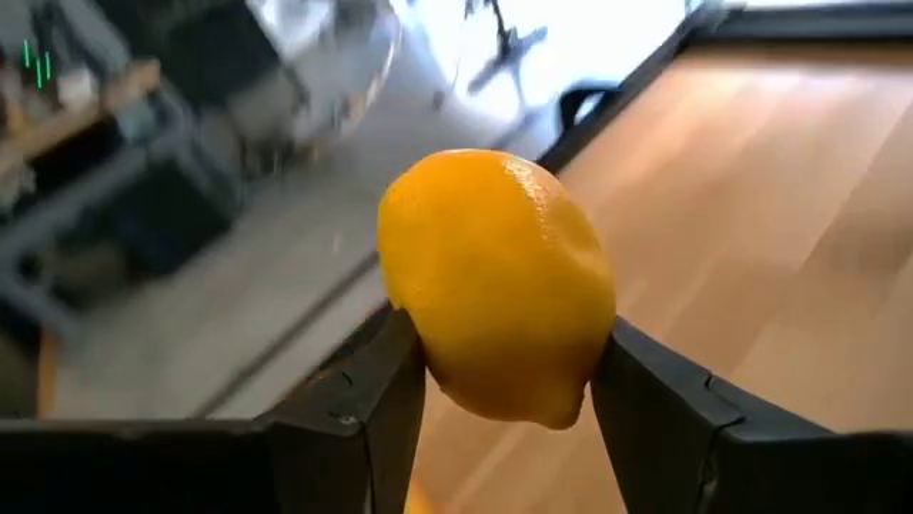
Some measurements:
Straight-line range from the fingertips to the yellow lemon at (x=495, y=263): 0.027 m.
